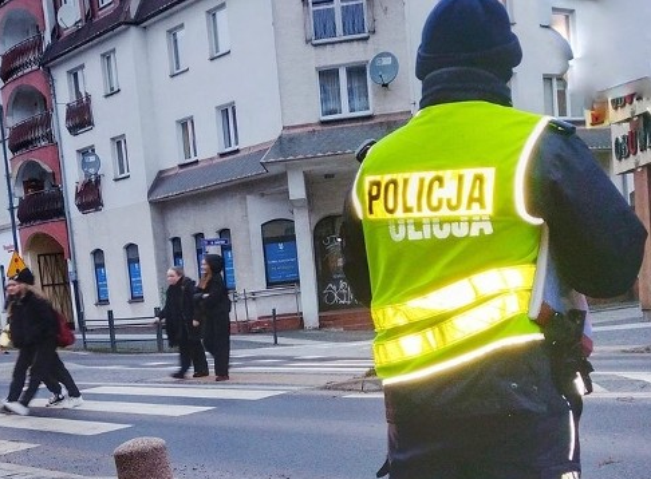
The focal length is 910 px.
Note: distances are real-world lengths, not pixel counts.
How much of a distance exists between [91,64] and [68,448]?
25.5 m

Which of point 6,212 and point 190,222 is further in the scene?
point 6,212

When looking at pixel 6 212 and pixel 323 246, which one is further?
pixel 6 212

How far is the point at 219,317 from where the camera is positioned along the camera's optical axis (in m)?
14.4

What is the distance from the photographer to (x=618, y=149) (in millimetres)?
23830

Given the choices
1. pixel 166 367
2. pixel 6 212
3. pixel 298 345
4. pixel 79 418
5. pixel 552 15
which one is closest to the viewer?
pixel 79 418

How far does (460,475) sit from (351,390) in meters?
9.65

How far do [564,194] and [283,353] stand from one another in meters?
17.0

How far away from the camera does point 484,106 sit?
8.31 ft

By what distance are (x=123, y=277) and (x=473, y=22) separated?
30.3 meters

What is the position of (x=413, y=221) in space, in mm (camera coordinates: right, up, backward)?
(240, 48, -2552)

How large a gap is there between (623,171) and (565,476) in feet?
74.0

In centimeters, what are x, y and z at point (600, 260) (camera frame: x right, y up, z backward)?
(71, -6, -241)

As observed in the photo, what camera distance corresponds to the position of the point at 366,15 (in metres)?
25.8

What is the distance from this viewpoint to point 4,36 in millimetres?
37707

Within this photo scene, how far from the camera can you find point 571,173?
2.38m

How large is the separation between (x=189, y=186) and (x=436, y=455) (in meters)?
26.2

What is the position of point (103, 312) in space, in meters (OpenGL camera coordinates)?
(-8.18, -2.68, -33.19)

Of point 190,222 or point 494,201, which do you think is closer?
point 494,201

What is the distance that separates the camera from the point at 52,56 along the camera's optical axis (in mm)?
33995

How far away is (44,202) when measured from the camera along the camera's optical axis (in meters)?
35.7

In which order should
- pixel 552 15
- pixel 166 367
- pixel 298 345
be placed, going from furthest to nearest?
1. pixel 552 15
2. pixel 298 345
3. pixel 166 367

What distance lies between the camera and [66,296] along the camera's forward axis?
126 feet
